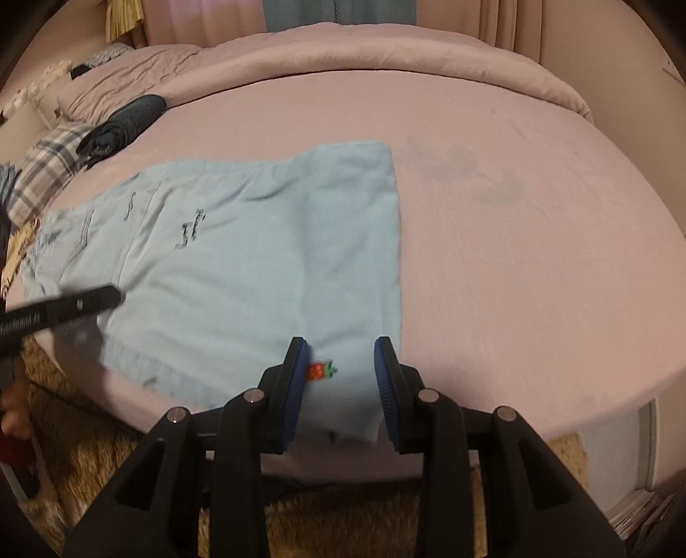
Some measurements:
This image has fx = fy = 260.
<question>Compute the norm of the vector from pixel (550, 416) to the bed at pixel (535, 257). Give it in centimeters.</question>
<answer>About 10.5 cm.</answer>
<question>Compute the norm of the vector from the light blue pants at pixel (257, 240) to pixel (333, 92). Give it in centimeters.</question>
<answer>About 34.8 cm.</answer>
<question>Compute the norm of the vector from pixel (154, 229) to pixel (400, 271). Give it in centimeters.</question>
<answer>About 18.9 cm.</answer>
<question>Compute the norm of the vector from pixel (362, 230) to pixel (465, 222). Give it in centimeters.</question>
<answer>About 7.5 cm.</answer>
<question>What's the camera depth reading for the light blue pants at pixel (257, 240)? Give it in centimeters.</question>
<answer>About 16.0 cm.</answer>
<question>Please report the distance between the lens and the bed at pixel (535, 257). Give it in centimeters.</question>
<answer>About 14.7 cm.</answer>
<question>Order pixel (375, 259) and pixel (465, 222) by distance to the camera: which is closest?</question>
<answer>Pixel (375, 259).</answer>
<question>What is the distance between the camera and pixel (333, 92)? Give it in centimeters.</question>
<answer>About 35.3 cm.</answer>
